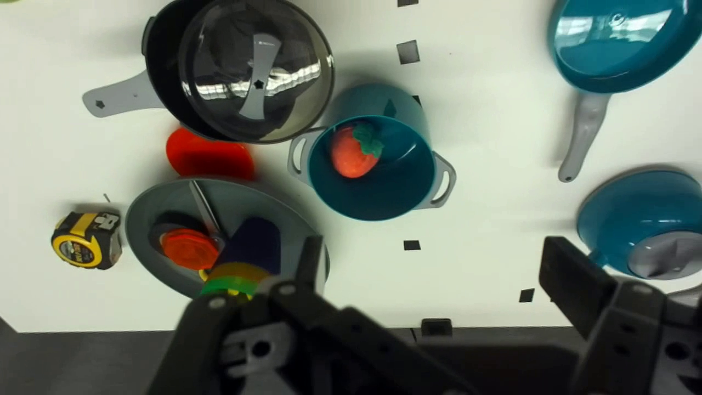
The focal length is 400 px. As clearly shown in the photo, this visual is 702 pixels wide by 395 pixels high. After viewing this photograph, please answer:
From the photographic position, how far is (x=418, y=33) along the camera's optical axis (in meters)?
0.352

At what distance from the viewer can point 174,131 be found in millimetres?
415

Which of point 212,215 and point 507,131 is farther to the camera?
point 212,215

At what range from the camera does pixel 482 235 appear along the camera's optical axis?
1.638 feet

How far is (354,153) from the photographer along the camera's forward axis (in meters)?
0.381

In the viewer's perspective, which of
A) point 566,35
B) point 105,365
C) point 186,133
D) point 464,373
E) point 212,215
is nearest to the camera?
point 464,373

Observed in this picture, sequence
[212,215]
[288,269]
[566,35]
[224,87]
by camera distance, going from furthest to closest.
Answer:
[288,269]
[212,215]
[566,35]
[224,87]

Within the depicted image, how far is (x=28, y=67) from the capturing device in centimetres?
39.9

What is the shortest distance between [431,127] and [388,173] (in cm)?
6.6

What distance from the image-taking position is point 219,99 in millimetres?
308

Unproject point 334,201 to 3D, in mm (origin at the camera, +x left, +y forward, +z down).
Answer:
(17, 385, 3)

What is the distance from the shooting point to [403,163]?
42.7 centimetres

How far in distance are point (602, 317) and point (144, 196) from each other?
1.500ft

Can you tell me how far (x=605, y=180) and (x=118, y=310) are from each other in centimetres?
73.3

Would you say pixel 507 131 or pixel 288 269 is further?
pixel 288 269

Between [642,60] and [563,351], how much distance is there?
1.160 feet

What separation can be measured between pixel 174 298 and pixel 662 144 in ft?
2.195

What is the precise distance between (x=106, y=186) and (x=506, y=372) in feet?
1.730

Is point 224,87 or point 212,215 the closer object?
point 224,87

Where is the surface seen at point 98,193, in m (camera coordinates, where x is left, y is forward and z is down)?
(0.316, 0.501, -0.005)

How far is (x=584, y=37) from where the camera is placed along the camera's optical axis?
13.32 inches

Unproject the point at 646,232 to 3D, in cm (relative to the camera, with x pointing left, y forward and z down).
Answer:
(-29.0, 39.7, 3.4)

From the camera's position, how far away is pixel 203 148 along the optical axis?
16.98 inches
